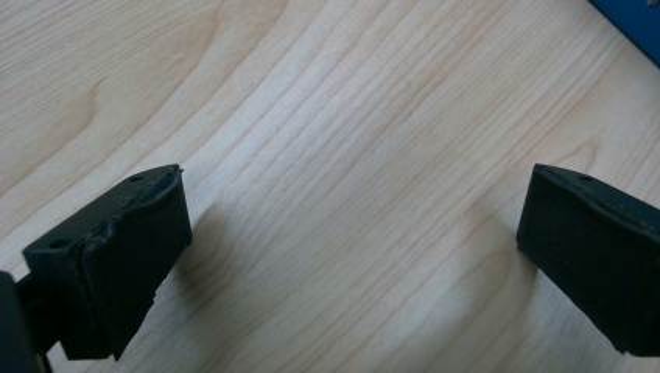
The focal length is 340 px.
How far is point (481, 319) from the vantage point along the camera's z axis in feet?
0.30

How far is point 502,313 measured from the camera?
0.09 meters

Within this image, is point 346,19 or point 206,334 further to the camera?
point 346,19

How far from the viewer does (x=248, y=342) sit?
88mm

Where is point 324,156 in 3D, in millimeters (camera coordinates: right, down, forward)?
(-2, -10, 108)

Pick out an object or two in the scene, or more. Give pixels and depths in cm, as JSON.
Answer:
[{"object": "book", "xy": [634, 24], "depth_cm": 12.3}]

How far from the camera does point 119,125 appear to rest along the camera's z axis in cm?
11.1

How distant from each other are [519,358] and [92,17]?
0.18 meters

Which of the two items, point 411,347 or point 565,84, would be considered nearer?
point 411,347

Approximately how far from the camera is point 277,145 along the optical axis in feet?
0.36

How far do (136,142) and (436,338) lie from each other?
10.8 cm

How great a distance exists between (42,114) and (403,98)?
12.2 cm

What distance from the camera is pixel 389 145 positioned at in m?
0.11

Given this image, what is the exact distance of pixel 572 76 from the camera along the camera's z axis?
12.0 cm

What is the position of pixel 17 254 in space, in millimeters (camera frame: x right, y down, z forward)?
(-89, 19, 96)

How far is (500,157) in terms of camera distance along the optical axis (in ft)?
0.35

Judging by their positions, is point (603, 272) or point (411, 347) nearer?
point (603, 272)
